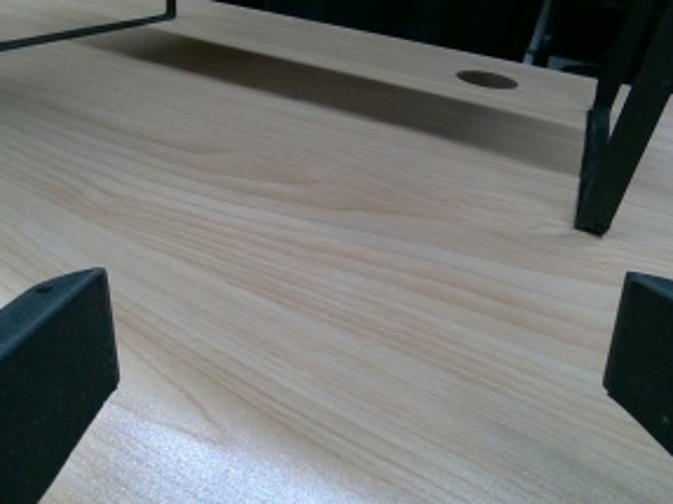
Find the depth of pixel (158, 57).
About 48.1 cm.

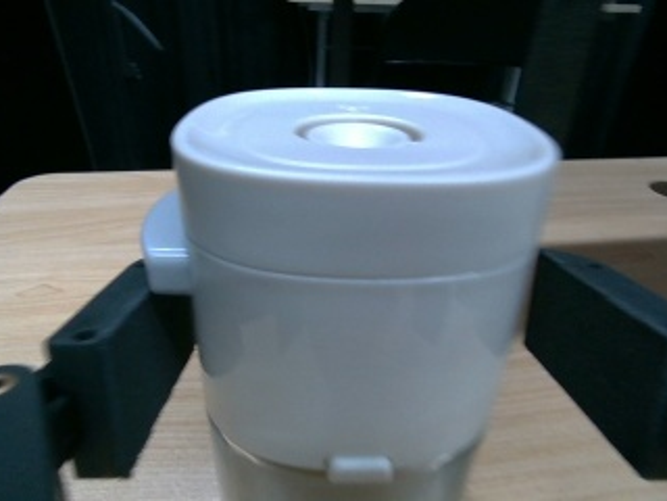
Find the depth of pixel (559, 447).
About 19.1 cm.

